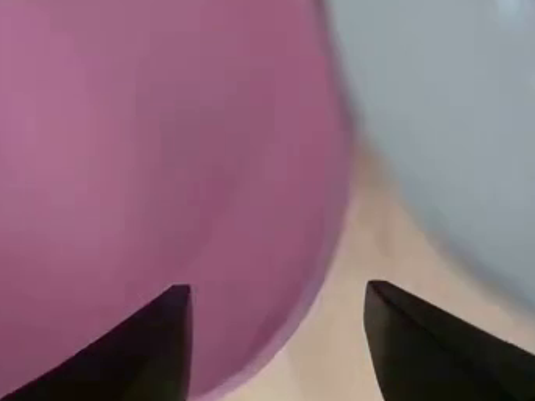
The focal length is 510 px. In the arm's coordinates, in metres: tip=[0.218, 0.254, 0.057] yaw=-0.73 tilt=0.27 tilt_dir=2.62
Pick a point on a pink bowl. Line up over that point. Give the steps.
Pink bowl: pixel (39, 128)
Going straight down, the gripper lands at: (276, 303)
Gap right in the image ≈ -0.094 m
Gap up in the image ≈ 0.021 m
Image right, in the arm's axes = (cos(yaw), sin(yaw)) = (cos(-0.73), sin(-0.73)) = (0.745, -0.667)
Image up, in the arm's axes = (-sin(yaw), cos(yaw)) = (0.667, 0.745)
Move = gap right · image right + gap up · image up = -0.094 · (0.745, -0.667) + 0.021 · (0.667, 0.745) = (-0.056, 0.078) m
Goal = tip + move = (0.218, 0.254) + (-0.056, 0.078) = (0.162, 0.332) m
Length of the move = √((-0.056)² + 0.078²) = 0.096 m
Lined up before the move (within 0.02 m)? 0.096 ≥ 0.02, so no
